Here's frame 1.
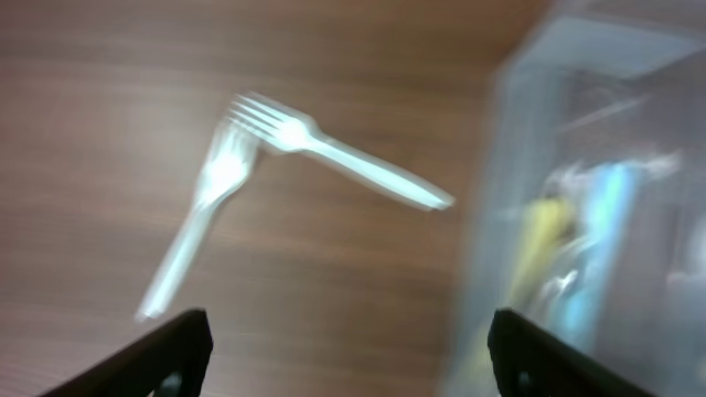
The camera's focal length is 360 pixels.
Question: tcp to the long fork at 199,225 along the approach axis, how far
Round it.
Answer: 7 in

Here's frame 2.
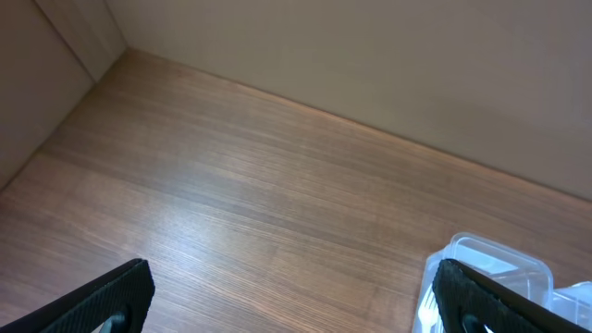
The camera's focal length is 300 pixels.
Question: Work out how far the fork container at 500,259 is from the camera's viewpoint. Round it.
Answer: 17 in

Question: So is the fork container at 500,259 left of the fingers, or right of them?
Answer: right

